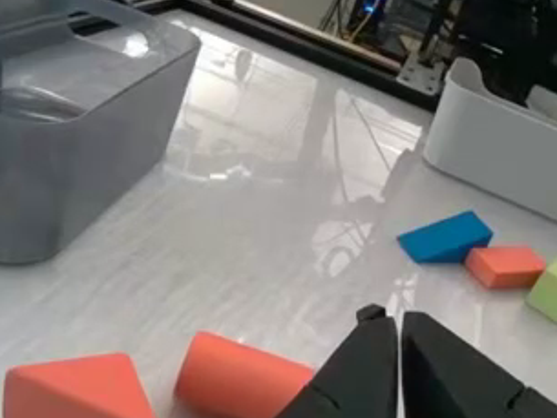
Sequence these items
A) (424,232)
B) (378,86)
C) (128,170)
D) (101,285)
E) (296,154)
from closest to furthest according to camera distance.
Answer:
(101,285)
(128,170)
(424,232)
(296,154)
(378,86)

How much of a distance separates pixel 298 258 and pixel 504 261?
16.6 cm

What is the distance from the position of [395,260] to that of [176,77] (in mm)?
198

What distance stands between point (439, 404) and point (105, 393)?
7.19 inches

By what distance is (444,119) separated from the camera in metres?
0.56

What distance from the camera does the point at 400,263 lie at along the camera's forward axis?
16.88 inches

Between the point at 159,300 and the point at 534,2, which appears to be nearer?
the point at 159,300

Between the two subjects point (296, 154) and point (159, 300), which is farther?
point (296, 154)

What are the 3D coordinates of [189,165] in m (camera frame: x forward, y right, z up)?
(0.464, -0.067, 0.033)

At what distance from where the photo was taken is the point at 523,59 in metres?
0.69

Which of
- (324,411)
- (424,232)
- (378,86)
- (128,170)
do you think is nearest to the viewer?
(324,411)

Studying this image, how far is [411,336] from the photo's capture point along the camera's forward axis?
0.09 metres

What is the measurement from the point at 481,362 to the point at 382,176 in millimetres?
469

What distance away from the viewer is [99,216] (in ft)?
1.24

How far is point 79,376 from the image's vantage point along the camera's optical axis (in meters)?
0.23

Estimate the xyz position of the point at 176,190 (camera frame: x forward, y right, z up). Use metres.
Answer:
(0.431, -0.071, 0.013)

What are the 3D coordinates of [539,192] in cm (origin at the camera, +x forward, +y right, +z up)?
(56.0, 25.8, 1.7)

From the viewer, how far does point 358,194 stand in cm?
49.8

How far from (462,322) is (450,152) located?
0.23 metres

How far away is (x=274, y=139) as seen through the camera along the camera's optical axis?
54.0 centimetres

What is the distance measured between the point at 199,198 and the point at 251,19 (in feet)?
1.45

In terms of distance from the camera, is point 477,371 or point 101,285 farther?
point 101,285

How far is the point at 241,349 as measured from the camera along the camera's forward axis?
269 millimetres
